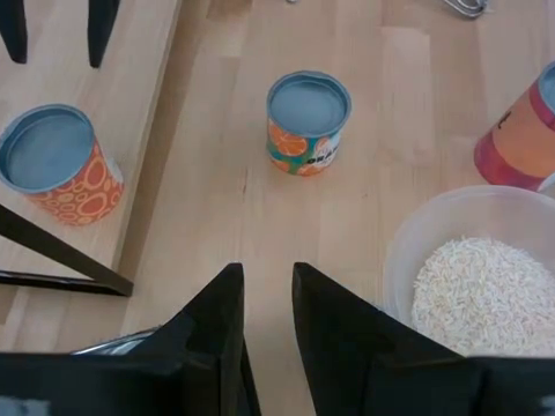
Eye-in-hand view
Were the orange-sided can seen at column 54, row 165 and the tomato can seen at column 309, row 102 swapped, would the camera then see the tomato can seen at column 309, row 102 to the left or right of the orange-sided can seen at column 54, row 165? left
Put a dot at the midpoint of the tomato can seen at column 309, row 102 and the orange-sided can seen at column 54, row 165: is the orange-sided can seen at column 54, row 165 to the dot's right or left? left
